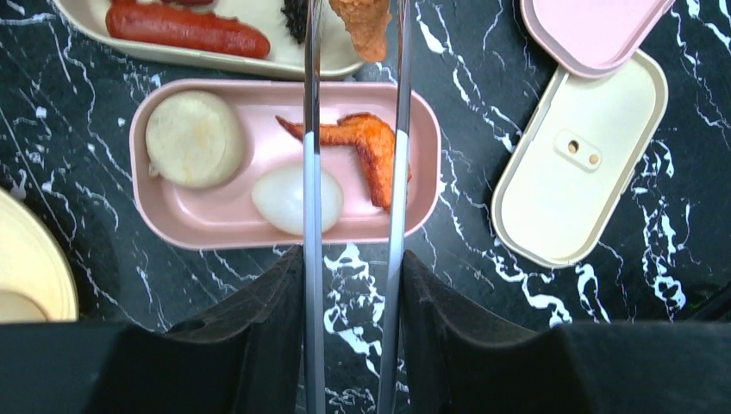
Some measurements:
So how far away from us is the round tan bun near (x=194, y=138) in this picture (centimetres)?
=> around 21.8 centimetres
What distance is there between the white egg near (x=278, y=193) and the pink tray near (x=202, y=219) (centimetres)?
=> around 6.9 centimetres
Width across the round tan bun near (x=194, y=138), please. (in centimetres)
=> around 5.7 centimetres
